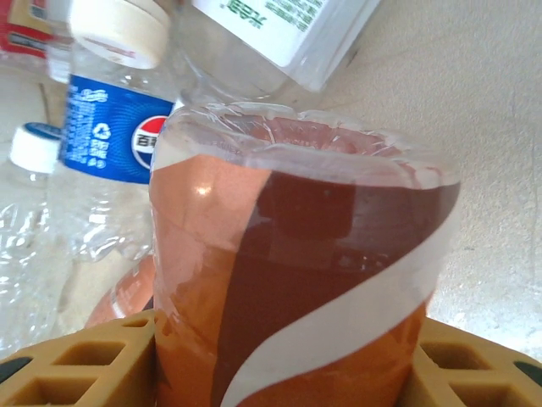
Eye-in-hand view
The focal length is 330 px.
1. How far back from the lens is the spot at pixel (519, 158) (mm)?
about 125 mm
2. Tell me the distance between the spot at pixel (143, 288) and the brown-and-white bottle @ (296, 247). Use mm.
about 137 mm
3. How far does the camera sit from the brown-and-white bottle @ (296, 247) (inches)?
about 1.9 in
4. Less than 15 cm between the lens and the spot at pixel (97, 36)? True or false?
true
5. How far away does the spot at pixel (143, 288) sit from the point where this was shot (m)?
about 0.163 m
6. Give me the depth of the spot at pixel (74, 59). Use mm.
about 145 mm
